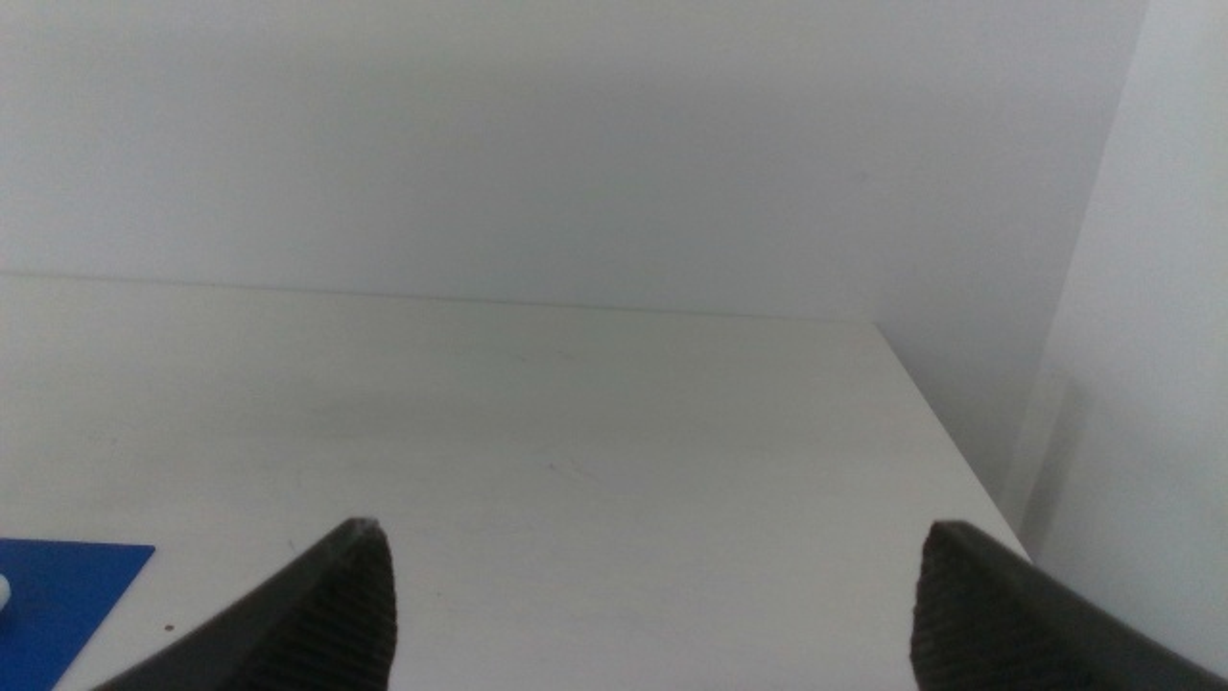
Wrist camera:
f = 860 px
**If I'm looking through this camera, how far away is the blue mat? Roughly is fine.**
Maybe 14 inches.

